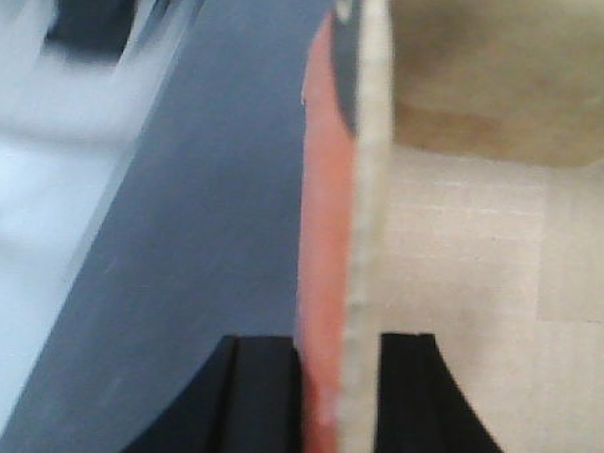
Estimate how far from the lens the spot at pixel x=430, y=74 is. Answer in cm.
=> roughly 13.8 centimeters
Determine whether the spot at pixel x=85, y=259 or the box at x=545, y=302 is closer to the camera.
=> the box at x=545, y=302
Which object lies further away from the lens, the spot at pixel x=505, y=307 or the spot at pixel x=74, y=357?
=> the spot at pixel x=74, y=357
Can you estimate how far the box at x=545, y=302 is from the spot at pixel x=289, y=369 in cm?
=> roughly 20.7 centimeters
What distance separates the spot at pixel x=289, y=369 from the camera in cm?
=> roughly 9.8 centimeters
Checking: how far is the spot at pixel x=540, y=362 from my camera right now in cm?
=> roughly 27.5 centimeters
